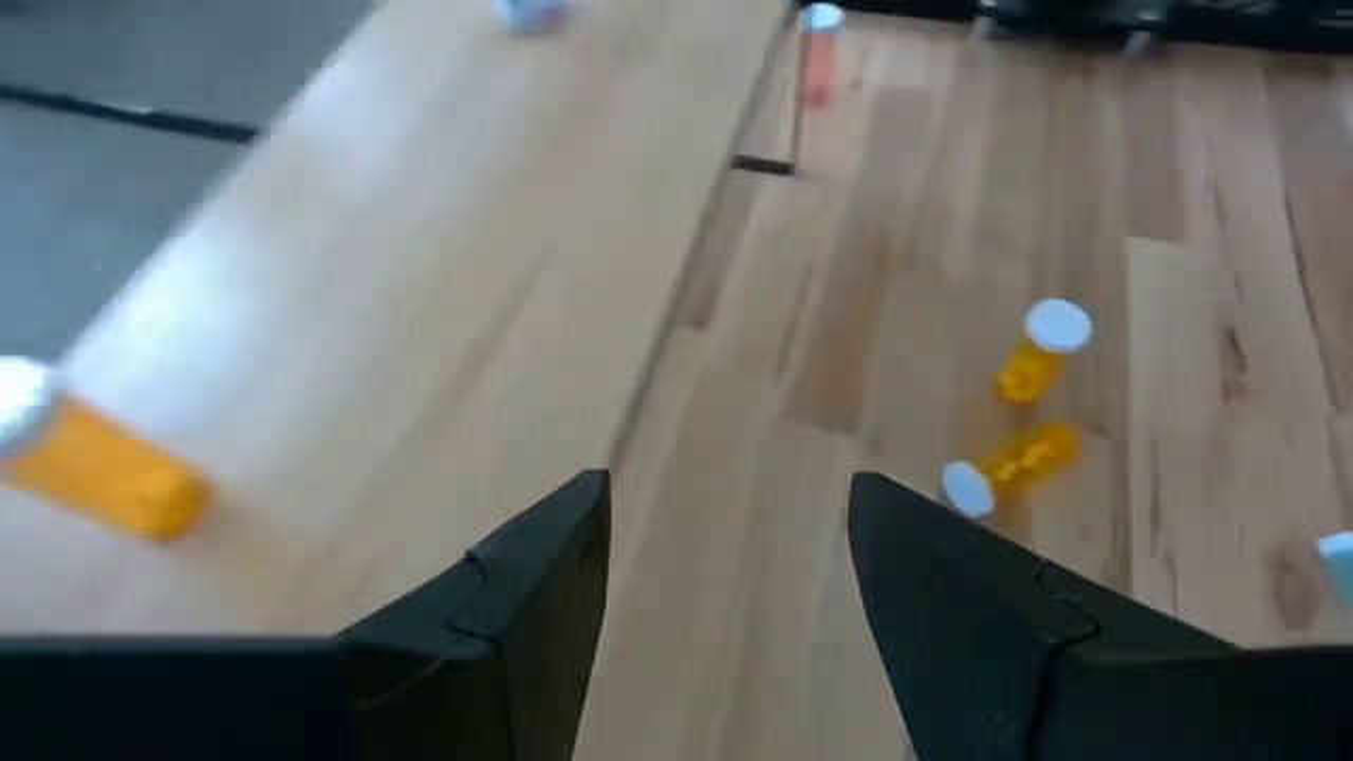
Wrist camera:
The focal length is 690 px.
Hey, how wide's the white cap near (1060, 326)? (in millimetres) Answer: 28mm
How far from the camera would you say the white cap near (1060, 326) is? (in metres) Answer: 0.311m
